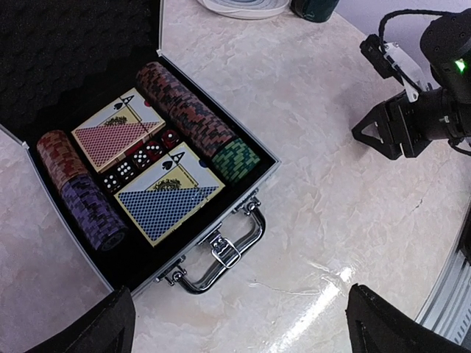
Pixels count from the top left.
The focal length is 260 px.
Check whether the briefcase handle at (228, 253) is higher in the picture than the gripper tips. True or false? true
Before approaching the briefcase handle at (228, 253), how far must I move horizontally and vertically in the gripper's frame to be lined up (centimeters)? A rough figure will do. left by 1cm, then down by 8cm
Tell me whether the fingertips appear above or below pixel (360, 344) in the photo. above
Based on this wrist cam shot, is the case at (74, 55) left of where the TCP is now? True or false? true
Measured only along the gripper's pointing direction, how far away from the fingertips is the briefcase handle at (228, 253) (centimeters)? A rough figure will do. 12cm
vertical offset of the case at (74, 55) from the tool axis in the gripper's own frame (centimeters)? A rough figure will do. up by 11cm
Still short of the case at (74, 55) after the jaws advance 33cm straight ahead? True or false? false
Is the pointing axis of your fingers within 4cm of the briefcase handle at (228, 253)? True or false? false
